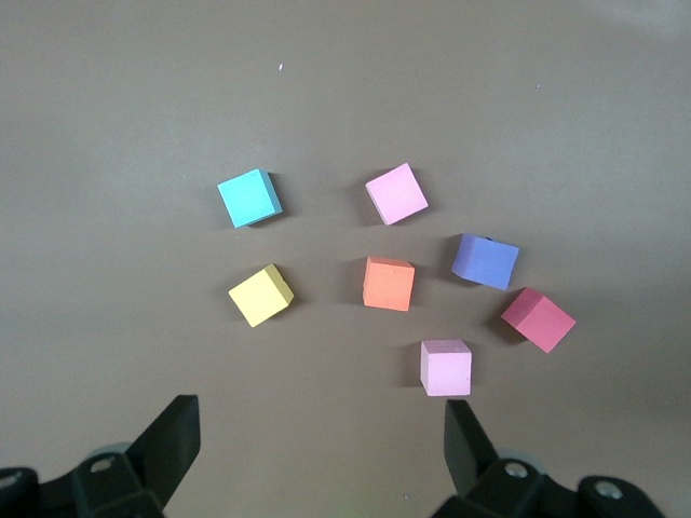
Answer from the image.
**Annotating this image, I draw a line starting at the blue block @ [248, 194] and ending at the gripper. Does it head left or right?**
Right

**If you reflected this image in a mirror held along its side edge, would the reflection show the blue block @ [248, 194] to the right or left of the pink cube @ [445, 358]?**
Right

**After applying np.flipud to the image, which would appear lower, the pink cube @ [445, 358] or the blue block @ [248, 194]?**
The blue block

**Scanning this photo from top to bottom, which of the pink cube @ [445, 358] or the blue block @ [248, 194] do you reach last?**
The pink cube

